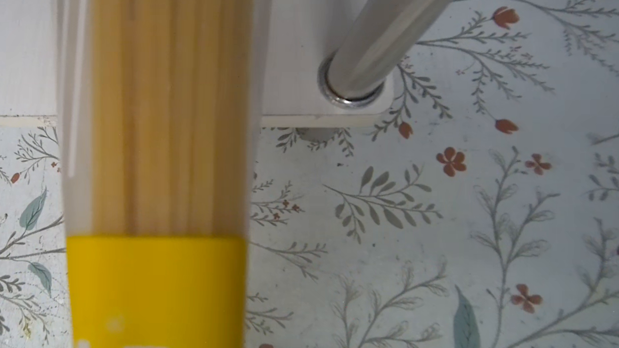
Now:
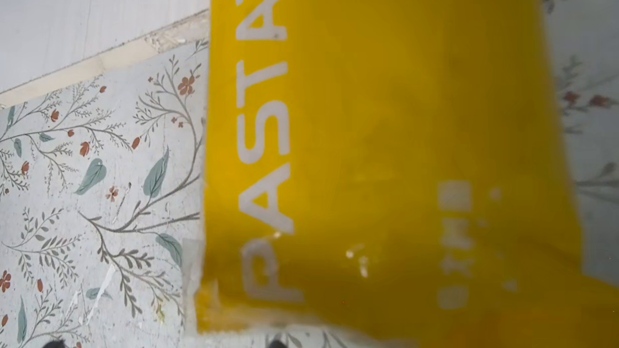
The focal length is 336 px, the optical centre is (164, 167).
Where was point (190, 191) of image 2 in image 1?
[62, 228]
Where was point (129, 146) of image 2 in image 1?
[8, 179]
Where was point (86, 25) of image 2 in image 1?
out of view
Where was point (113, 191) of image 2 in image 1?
out of view
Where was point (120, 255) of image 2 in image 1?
out of view
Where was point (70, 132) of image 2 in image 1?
out of view
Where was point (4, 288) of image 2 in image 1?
out of view
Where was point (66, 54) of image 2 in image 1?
out of view
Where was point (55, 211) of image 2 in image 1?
out of view
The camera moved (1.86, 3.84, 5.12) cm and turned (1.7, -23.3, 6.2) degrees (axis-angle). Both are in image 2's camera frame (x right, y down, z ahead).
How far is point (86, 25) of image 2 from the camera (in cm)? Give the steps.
Match in image 1: out of view, so can't triangulate
Depth by eye ≈ 18.8 cm
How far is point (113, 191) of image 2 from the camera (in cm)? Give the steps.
Match in image 1: out of view, so can't triangulate
Depth by eye ≈ 23.8 cm
